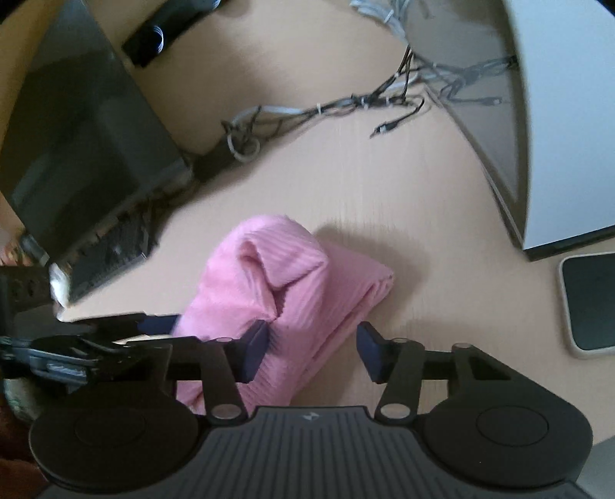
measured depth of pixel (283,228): 15.7 centimeters
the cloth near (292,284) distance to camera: 15.5 centimeters
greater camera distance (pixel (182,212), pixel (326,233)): pixel (182,212)
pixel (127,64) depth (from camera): 39.3 centimeters
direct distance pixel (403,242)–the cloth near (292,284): 11.9 centimeters
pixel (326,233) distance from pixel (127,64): 55.8 centimeters
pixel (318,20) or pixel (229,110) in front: pixel (318,20)
